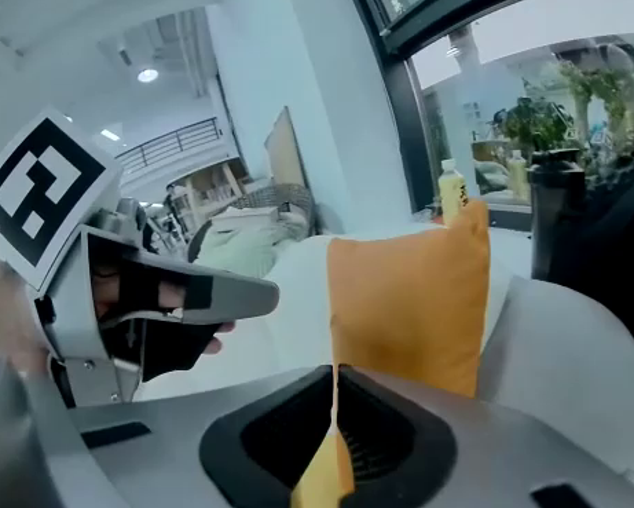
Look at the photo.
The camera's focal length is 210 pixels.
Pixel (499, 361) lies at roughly 16 cm from the camera.
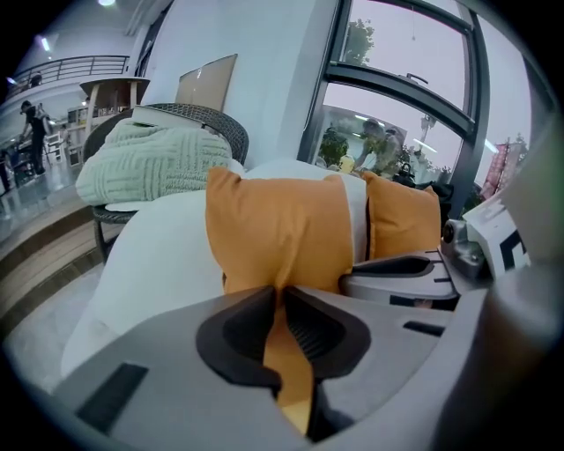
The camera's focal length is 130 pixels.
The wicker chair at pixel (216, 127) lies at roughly 45 cm from the camera.
